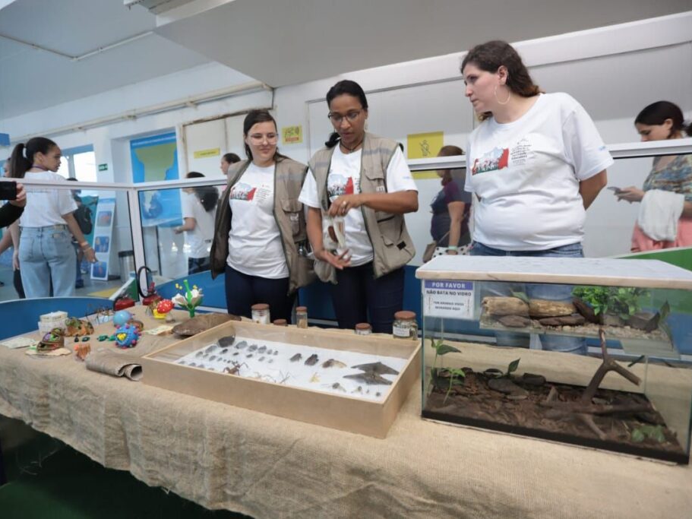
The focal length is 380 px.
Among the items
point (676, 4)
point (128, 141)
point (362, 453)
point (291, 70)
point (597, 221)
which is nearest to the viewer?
point (362, 453)

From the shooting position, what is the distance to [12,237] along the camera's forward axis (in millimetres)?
2695

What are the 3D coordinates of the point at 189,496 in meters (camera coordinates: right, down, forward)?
(-0.43, 0.65, 1.07)

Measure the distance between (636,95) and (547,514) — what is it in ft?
11.6

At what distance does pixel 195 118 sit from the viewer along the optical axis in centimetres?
553

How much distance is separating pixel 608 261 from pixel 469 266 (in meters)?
0.38

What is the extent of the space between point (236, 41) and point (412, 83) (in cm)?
168

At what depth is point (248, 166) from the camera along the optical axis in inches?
77.6

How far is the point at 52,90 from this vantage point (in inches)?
256

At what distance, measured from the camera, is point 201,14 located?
2.78 m

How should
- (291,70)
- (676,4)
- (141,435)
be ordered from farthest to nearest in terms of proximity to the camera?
(291,70) > (676,4) > (141,435)

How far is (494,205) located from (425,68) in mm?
2985

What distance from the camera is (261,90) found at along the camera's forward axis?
15.6 ft

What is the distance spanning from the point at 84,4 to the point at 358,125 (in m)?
3.83

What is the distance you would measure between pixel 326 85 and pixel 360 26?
1276mm

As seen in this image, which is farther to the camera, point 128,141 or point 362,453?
point 128,141

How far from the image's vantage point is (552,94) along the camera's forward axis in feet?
4.01

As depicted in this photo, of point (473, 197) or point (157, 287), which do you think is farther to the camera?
point (157, 287)

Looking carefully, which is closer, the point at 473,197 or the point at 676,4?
the point at 473,197

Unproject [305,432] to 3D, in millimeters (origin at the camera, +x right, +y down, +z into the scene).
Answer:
(-93, 405, 902)

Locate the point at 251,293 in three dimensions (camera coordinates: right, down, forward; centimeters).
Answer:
(-48, 17, 195)

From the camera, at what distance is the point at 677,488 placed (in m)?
0.68

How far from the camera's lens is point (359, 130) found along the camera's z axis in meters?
1.62
